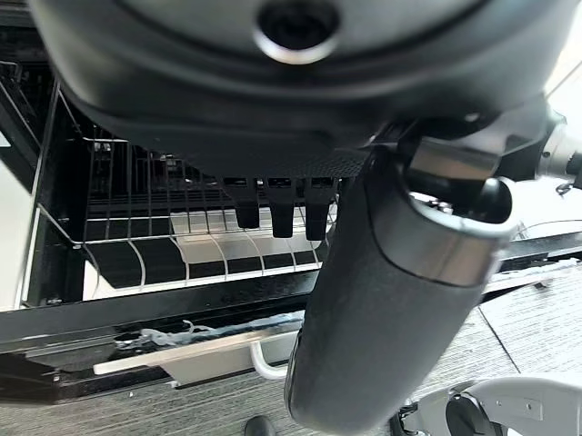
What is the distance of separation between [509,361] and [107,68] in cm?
112.2

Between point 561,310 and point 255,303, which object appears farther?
point 561,310

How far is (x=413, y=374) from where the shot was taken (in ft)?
0.223

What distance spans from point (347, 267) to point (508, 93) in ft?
0.142

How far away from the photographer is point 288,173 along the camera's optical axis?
8.5 centimetres

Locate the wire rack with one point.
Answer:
(137,246)

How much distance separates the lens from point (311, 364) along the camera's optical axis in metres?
0.077

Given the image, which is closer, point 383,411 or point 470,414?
point 383,411

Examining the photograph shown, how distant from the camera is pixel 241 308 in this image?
14.1 centimetres

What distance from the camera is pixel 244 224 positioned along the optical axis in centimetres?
16.0

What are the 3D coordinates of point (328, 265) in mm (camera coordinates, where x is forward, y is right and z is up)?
(68, 6, -9)

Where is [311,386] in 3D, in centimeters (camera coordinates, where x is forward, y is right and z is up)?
(7.9, 0.2, -4.6)

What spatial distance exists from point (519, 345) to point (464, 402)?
0.695m

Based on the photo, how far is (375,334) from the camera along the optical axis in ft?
0.206

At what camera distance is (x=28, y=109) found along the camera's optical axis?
264 mm

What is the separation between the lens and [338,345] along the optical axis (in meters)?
0.068

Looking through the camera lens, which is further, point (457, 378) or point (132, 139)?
point (457, 378)
